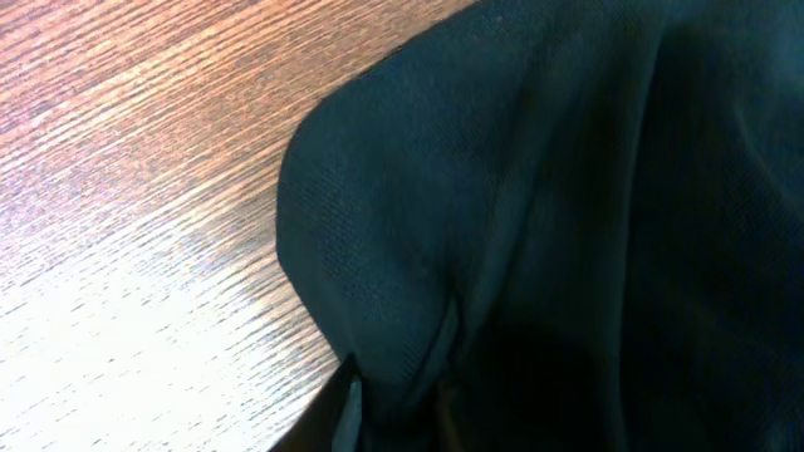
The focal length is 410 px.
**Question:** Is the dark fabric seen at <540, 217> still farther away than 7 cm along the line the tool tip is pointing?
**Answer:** Nope.

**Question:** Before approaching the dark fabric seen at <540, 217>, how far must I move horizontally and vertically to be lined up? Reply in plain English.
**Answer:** Translate 4.0 cm to the right and 2.3 cm up.

